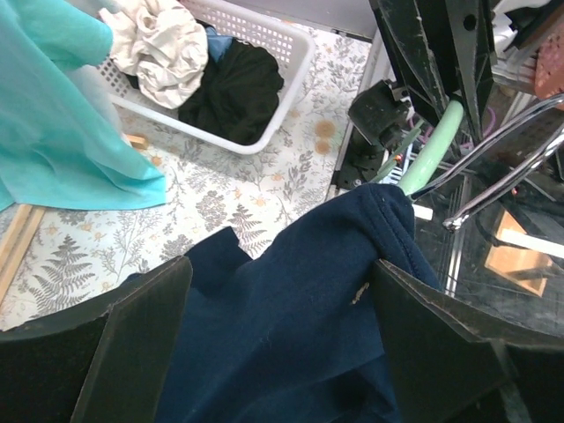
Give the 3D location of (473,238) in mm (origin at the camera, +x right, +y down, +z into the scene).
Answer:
(469, 55, 842)

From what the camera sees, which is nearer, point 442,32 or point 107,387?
point 107,387

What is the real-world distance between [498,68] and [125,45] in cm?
75.0

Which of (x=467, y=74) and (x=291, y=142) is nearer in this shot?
(x=467, y=74)

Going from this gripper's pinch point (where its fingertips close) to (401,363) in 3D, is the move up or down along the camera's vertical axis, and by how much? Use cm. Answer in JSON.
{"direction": "down", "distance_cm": 2.8}

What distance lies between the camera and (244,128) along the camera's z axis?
0.545 m

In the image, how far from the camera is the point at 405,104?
1.685ft

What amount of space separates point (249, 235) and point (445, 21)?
44.1 centimetres

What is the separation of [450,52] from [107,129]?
1.310 feet

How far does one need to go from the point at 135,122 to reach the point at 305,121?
32.8cm

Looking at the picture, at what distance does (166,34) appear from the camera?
56.9 centimetres

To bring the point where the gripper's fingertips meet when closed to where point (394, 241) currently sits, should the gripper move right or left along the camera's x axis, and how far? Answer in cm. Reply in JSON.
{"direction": "right", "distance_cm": 4.8}

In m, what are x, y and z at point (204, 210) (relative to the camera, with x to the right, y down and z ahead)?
(-0.142, -0.011, 0.608)

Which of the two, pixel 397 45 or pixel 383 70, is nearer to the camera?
pixel 397 45

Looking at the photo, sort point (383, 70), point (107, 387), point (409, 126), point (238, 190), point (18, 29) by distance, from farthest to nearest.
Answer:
point (383, 70), point (238, 190), point (409, 126), point (18, 29), point (107, 387)

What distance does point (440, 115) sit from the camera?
0.767 ft

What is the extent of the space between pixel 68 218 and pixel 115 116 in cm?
20.0

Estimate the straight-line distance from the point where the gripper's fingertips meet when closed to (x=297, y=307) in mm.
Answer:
23

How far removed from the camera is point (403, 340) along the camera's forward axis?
0.107 metres

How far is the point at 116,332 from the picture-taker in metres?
0.084

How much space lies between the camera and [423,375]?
91 mm

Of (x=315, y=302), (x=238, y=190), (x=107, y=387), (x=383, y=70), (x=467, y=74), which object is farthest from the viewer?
(x=383, y=70)

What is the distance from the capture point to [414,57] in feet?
0.774

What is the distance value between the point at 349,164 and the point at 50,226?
54.0 centimetres

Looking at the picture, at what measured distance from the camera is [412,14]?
0.226m

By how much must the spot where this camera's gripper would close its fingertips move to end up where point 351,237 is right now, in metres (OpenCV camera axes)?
(0.032, -0.010, -0.006)

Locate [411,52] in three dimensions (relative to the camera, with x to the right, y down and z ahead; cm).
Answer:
(8.9, -11.4, 23.6)
